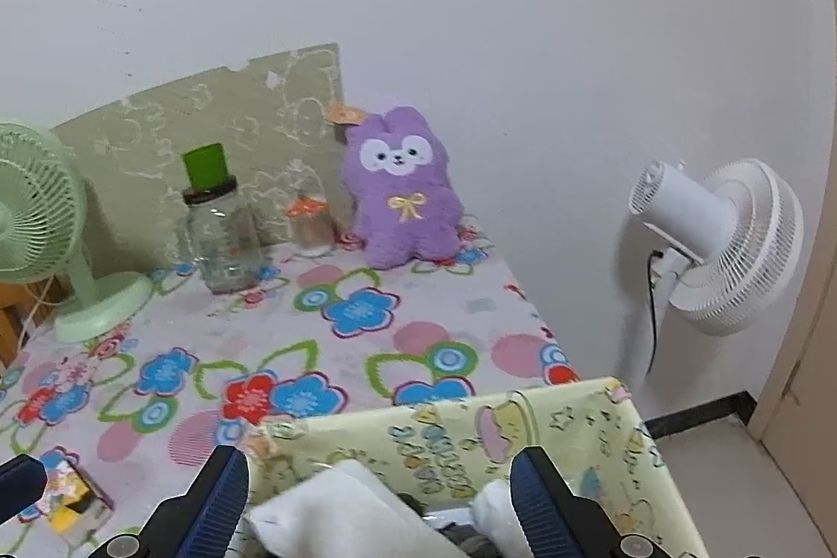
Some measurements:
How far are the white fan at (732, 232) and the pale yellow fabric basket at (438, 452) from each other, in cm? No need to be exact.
That's roughly 58 cm.

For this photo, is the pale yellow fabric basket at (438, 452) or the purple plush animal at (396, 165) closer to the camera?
The pale yellow fabric basket is closer.

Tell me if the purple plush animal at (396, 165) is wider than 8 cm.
Yes.

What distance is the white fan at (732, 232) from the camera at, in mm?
It's roughly 502 mm from the lens.

